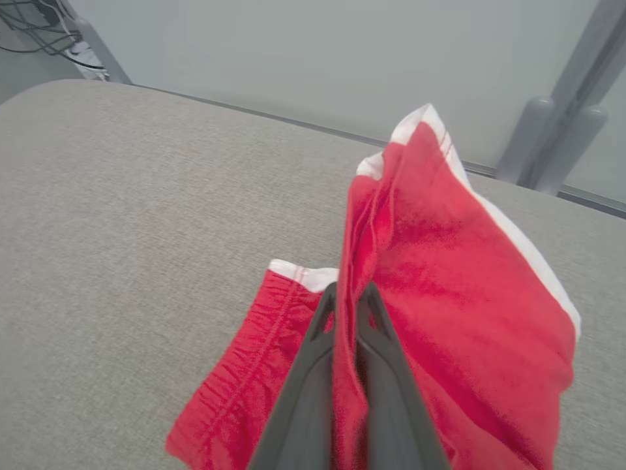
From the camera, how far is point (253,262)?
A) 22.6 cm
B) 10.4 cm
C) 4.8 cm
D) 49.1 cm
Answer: A
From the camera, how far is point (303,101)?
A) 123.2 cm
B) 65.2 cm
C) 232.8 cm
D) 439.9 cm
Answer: B
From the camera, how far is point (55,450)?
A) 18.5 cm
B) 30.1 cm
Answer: A
